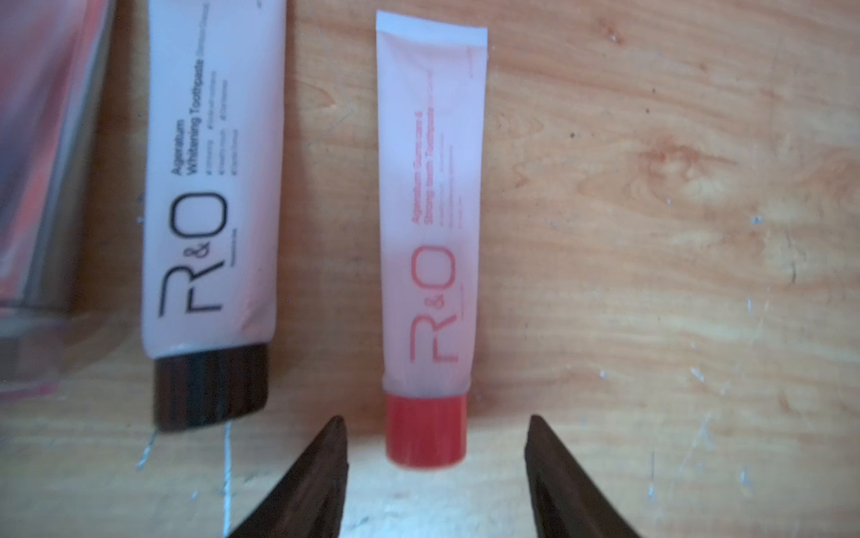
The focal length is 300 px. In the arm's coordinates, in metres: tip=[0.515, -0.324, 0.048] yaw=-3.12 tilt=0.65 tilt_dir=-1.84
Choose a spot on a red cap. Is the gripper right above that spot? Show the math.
Red cap: pixel (425, 423)
Where the gripper would land: (432, 433)
Gap right in the image ≈ -0.003 m
Gap up in the image ≈ 0.004 m
Image right, in the arm's axes = (cos(yaw), sin(yaw)) = (cos(-3.12), sin(-3.12)) = (-1.000, -0.022)
Image up, in the arm's axes = (-sin(yaw), cos(yaw)) = (0.022, -1.000)
Move = gap right × image right + gap up × image up = -0.003 × (-1.000, -0.022) + 0.004 × (0.022, -1.000) = (0.003, -0.004) m
New position = tip + move = (0.515, -0.324) + (0.003, -0.004) = (0.518, -0.328) m
Distance to move = √(0.003² + (-0.004)²) = 0.005 m
Lined up (within 0.02 m)? 0.005 < 0.02, so yes
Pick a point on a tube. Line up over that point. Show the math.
Tube: pixel (431, 57)
Where the gripper would land: (432, 433)
Gap right in the image ≈ 0.003 m
Gap up in the image ≈ 0.135 m
Image right, in the arm's axes = (cos(yaw), sin(yaw)) = (cos(-3.12), sin(-3.12)) = (-1.000, -0.022)
Image up, in the arm's axes = (-sin(yaw), cos(yaw)) = (0.022, -1.000)
Move = gap right × image right + gap up × image up = 0.003 × (-1.000, -0.022) + 0.135 × (0.022, -1.000) = (0.000, -0.135) m
New position = tip + move = (0.515, -0.324) + (0.000, -0.135) = (0.515, -0.459) m
Distance to move = √(0.000² + (-0.135)²) = 0.135 m
Lined up to begin with (within 0.02 m)? 0.135 ≥ 0.02, so no
